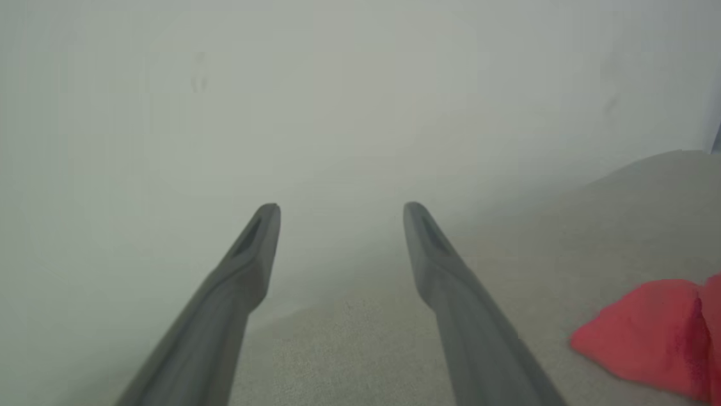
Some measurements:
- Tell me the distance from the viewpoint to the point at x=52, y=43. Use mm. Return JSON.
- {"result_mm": 319}
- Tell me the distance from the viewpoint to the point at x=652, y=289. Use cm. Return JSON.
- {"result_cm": 27.1}
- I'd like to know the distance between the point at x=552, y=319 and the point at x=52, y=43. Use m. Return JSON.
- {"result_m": 0.602}
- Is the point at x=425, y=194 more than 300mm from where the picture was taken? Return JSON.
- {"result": true}
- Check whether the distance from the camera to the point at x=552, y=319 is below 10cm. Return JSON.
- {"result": false}
